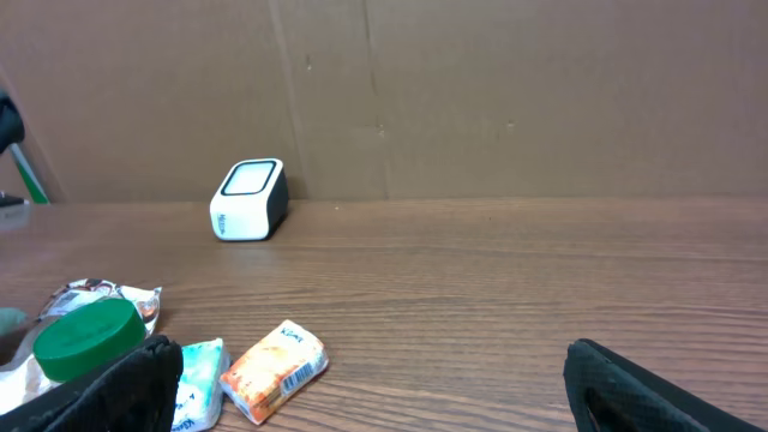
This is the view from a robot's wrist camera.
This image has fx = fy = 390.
**Question:** In the frame, are the jaws right or left of the teal snack packet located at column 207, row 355?
[A] right
[B] left
**Answer:** [A] right

**Question:** Which side should the gripper move toward to decrease its distance from the green-lidded jar?
[A] left
[B] right
**Answer:** [A] left

